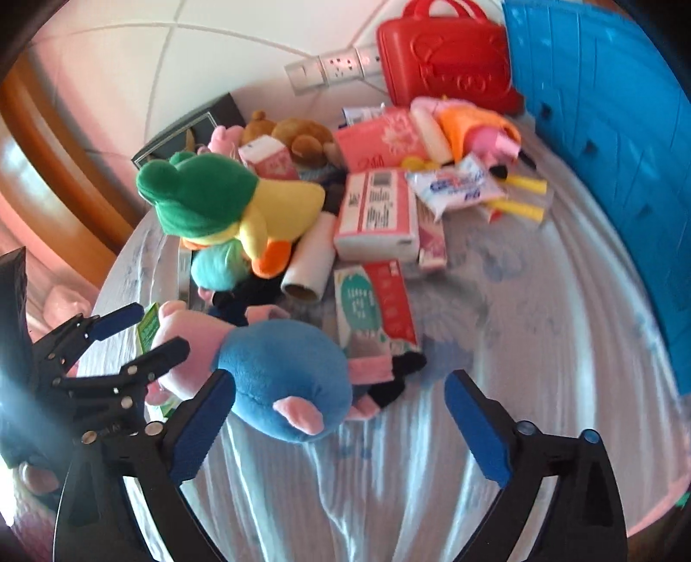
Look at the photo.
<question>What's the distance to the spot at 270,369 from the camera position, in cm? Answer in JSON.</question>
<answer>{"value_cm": 15.2}</answer>
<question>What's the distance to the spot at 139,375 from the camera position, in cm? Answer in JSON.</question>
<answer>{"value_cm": 11.3}</answer>
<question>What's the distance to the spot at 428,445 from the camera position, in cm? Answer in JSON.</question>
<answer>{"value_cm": 18.1}</answer>
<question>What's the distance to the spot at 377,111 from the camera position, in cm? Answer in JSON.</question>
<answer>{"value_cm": 33.9}</answer>
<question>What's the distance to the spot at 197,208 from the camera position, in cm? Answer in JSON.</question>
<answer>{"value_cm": 19.3}</answer>
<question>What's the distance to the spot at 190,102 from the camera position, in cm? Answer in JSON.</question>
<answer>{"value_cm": 44.2}</answer>
